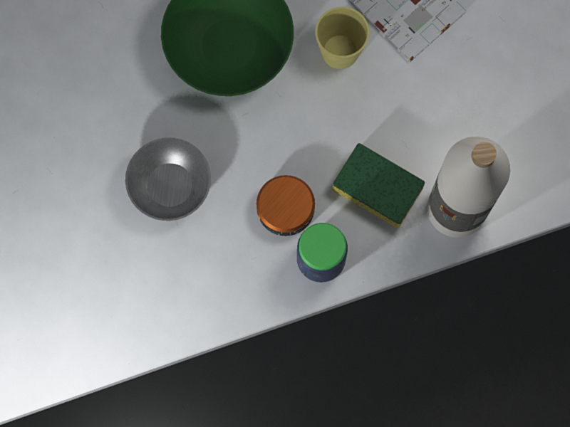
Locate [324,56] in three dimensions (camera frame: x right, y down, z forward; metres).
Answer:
(0.058, -0.231, 2.177)

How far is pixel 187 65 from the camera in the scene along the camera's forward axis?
86.52 inches

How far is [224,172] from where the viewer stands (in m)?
2.181

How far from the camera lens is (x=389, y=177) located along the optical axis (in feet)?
7.032

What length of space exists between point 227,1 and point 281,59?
0.433 ft

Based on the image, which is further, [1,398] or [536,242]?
[536,242]

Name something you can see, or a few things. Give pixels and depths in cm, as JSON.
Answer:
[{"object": "bottle", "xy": [467, 186], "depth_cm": 191.5}, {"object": "bowl", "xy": [227, 43], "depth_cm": 222.1}]

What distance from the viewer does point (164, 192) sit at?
217.1 cm

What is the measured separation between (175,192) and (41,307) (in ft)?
0.837

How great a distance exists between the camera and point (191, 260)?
2.152 m

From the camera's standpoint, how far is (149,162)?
2.171 metres

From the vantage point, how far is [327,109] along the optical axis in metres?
2.203

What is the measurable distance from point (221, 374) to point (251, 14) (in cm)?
78.1

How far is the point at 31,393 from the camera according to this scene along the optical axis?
6.923 feet

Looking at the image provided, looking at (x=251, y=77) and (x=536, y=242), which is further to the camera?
(x=536, y=242)

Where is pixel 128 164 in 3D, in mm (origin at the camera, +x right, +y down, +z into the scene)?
(-226, -72, 2143)

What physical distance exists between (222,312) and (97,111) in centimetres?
35.6
